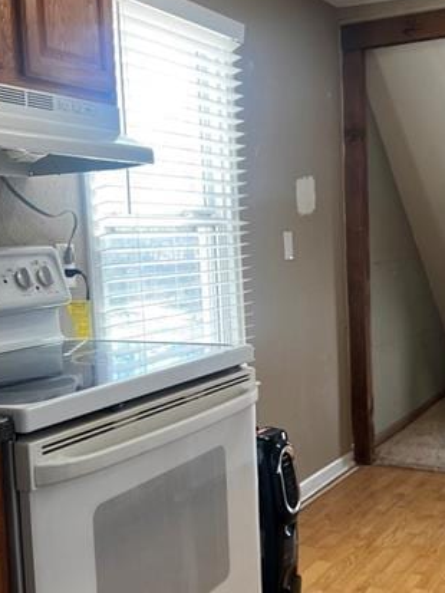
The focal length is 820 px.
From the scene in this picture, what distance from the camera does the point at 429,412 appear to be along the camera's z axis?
5.12m

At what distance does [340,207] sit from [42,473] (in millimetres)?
2907

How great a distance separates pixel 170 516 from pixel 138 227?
1.17 meters

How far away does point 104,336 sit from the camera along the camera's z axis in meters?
2.39

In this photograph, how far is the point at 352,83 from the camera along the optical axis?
156 inches

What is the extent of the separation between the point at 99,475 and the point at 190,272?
4.85 feet

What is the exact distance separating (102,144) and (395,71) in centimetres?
276

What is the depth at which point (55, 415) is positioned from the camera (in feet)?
4.31

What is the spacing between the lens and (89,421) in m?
1.38

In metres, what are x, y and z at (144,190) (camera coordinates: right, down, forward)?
(-0.25, -0.33, 2.59)

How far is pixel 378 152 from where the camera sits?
4.65 meters

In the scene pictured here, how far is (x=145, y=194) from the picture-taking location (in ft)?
8.54

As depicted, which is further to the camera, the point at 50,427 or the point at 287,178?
the point at 287,178

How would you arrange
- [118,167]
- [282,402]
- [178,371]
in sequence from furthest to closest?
[282,402] → [118,167] → [178,371]

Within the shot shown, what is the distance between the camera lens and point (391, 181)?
485cm

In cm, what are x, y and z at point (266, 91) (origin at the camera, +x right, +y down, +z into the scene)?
(17, -81, 328)

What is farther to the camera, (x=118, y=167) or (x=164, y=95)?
(x=164, y=95)

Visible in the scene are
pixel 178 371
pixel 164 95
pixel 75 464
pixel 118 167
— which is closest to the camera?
pixel 75 464

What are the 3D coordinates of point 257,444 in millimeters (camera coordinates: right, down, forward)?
(98, 411, 2260)

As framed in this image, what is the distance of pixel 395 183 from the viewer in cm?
488

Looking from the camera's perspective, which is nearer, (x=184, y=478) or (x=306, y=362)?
(x=184, y=478)

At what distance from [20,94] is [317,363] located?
2312 mm

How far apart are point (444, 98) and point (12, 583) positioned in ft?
11.9
